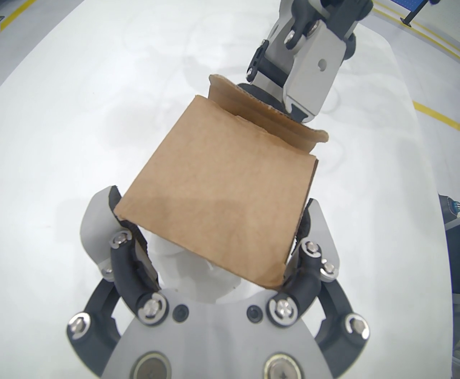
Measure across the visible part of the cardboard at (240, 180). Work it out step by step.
True span ~ 8.0 cm
Edge pixels: (161, 143), (302, 210)
Apparent span = sqrt((302 - 161)**2 + (210 - 143)**2) = 156 px
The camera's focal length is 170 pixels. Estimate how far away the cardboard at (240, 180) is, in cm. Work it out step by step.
Depth = focal length * true span / apparent span = 170 * 8.0 / 156 = 8.7 cm
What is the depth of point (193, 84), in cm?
20.6
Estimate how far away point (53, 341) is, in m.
0.104
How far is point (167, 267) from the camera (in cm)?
13.8
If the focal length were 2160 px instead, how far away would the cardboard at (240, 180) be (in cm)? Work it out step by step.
Depth = focal length * true span / apparent span = 2160 * 8.0 / 156 = 110.8 cm
